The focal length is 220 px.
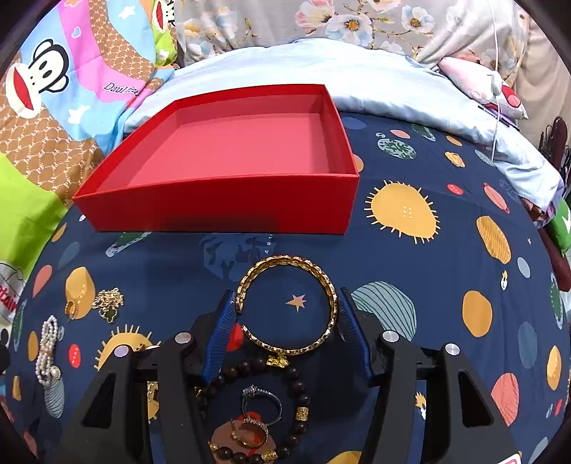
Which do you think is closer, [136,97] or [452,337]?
[452,337]

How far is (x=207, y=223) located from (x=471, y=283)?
0.199 meters

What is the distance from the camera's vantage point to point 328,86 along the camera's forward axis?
0.294 m

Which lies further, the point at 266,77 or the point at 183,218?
the point at 266,77

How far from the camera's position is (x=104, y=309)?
118 millimetres

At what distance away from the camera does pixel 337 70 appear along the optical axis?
411 mm

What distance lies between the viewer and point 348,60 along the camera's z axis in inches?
21.63

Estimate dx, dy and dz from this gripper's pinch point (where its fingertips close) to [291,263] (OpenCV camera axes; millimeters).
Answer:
(2, -23, 5)

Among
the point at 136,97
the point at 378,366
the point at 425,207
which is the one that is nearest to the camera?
the point at 378,366

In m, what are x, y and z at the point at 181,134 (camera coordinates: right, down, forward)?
(-0.157, -0.157, 0.276)

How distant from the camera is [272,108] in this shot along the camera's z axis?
0.286 metres

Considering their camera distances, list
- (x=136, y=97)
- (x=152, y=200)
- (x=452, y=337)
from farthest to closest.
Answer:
(x=136, y=97)
(x=152, y=200)
(x=452, y=337)

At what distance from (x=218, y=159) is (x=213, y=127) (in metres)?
0.097

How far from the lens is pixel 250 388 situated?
9.4cm

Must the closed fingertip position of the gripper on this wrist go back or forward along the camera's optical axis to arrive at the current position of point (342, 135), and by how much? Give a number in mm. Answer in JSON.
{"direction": "forward", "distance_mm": 20}

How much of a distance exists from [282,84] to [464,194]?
27.4cm

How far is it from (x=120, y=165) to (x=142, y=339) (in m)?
0.196

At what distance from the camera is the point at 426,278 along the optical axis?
0.126 m

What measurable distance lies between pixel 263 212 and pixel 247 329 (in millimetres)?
70

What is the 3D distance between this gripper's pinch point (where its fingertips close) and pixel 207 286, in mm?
51

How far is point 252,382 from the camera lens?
3.83 inches

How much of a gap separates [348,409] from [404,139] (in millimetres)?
307

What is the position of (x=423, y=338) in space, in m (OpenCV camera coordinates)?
(0.080, 0.058, 0.103)

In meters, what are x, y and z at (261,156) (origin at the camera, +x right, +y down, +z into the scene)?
(-0.026, -0.086, 0.217)

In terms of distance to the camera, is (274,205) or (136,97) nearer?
(274,205)

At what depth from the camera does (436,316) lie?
0.109 m

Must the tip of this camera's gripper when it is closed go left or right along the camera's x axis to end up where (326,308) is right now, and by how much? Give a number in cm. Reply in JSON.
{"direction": "right", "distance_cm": 2.2}
